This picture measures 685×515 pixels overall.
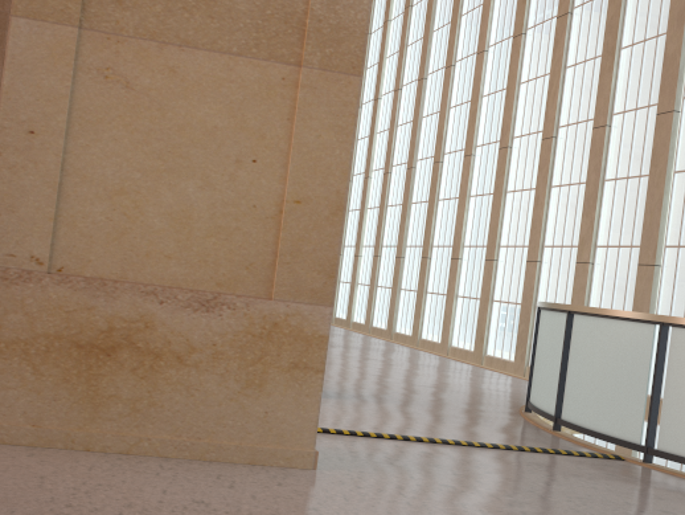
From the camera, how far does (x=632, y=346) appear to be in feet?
46.6

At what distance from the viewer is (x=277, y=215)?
10.3 metres

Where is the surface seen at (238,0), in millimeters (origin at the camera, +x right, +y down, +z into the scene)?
(-900, -2227, 10222)

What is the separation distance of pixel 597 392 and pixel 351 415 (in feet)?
10.4

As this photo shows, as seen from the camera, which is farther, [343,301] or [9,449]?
[343,301]

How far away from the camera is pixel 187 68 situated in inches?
398

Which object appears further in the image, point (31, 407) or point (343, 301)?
point (343, 301)

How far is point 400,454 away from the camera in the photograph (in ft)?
39.3

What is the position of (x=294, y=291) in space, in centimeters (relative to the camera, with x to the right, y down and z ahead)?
(-42, 30, 1033)

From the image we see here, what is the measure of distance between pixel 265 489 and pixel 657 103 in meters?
20.3

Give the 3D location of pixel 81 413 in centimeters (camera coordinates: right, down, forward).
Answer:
(-220, 132, 990)

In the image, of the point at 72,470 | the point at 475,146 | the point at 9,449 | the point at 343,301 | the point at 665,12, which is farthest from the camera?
the point at 343,301

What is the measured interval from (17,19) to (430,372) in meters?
16.5

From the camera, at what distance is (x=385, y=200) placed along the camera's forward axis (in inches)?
1915

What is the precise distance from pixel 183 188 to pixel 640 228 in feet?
62.8

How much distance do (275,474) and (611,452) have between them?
5908 millimetres

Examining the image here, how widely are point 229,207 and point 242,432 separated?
1967 millimetres

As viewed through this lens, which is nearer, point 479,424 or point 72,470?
point 72,470

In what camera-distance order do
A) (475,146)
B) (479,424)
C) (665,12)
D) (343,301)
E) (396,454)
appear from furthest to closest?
(343,301), (475,146), (665,12), (479,424), (396,454)

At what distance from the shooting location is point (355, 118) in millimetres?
10450

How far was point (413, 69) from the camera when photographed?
47.5m

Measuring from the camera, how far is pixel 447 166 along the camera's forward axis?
4177cm

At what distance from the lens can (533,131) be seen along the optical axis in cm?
3444
